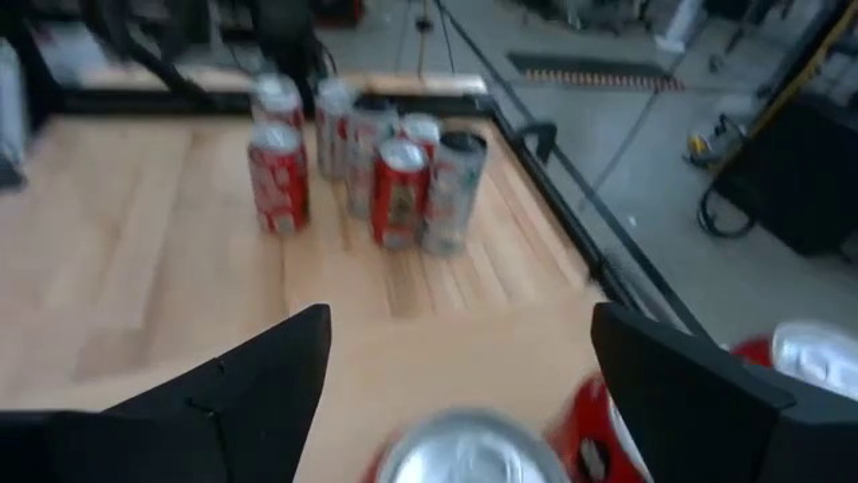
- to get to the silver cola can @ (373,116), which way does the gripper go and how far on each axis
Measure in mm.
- 70 millimeters to the left, 20 millimeters up, 410 millimeters forward
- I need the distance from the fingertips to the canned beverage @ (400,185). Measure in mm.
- 385 millimeters
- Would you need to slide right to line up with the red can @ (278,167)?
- nope
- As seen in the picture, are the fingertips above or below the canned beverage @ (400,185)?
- below
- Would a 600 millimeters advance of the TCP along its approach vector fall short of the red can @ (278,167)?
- nope
